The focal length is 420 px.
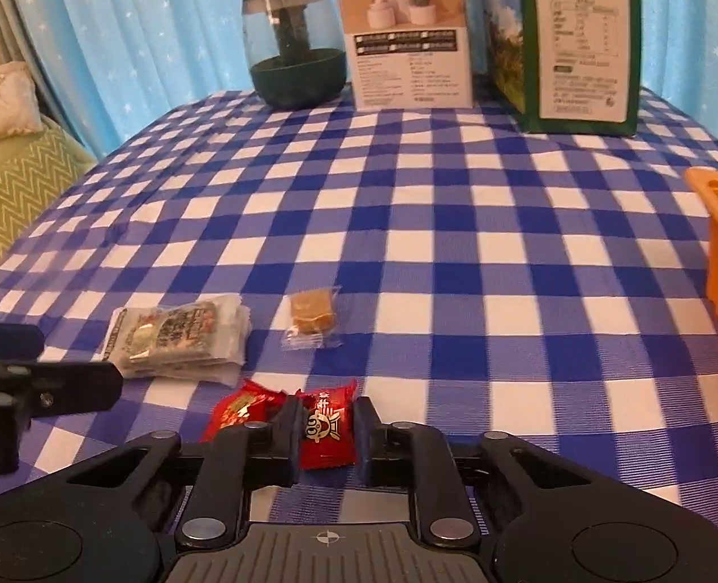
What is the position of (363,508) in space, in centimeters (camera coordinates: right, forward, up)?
(0.3, 14.4, -8.1)

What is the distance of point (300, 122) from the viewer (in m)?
0.45

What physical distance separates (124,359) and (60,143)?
3.746 feet

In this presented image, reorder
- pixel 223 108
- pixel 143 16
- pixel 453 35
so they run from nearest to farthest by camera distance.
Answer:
pixel 453 35 < pixel 223 108 < pixel 143 16

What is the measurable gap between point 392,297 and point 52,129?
1.25m

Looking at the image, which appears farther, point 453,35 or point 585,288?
point 453,35

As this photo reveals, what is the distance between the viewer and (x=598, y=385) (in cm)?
16.6

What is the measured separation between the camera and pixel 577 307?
0.20 m

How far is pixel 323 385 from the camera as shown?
18.9 centimetres

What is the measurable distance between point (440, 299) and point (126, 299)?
0.20m

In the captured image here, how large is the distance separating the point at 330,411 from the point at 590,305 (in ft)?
0.49

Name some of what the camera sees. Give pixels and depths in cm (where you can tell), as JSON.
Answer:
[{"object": "small clear-wrapped tan biscuit", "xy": [311, 310]}, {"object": "white box", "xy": [407, 27], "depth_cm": 37.8}, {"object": "red candy packet", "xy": [328, 432], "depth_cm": 13.0}, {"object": "dark glass jar", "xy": [294, 46]}, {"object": "green carton", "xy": [577, 27], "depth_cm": 28.0}]

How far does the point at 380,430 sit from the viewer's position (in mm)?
102

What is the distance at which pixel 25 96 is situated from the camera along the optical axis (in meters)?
0.88

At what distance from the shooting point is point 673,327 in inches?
7.08

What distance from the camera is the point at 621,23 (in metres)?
0.27

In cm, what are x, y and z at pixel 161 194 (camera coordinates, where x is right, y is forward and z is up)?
(-18.3, 35.8, 9.3)

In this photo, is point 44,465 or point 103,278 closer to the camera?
point 44,465
